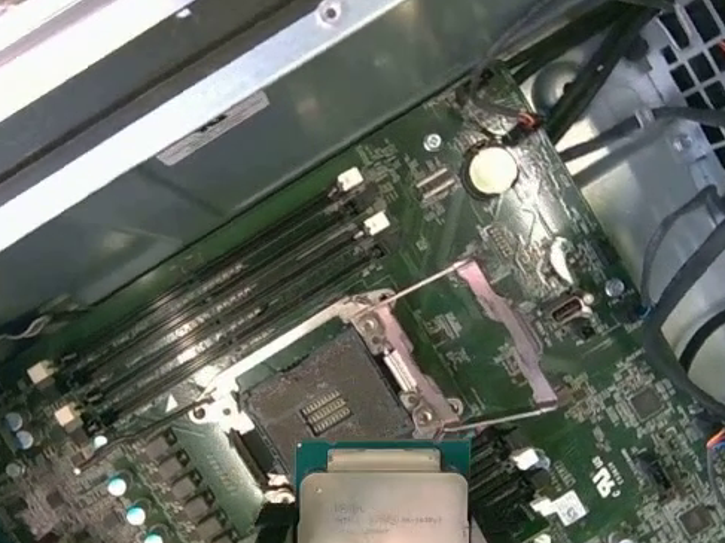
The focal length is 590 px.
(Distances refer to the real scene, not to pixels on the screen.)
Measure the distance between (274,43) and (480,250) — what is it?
17.0cm

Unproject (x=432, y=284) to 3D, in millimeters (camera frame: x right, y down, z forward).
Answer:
(30, 6, 258)

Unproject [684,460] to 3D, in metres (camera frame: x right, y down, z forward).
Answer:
(0.145, 0.085, 0.262)

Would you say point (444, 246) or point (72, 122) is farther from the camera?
point (444, 246)

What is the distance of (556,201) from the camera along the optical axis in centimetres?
26.0

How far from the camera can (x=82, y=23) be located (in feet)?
0.901

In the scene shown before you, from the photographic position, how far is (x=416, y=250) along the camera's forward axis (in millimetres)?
258

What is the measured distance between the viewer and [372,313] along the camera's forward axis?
248mm

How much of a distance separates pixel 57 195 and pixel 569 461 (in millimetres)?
236

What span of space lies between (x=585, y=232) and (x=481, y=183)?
52mm

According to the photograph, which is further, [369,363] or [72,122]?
[369,363]

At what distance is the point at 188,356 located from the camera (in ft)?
0.828

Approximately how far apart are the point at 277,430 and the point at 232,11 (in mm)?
188

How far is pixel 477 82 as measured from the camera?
0.768 ft

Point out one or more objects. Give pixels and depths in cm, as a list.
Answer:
- cpu [383,540]: 14.0 cm
- open socket [320,411]: 25.3 cm

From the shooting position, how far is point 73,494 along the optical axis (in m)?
0.251

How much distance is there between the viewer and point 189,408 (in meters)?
0.250

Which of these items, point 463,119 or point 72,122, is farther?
point 463,119
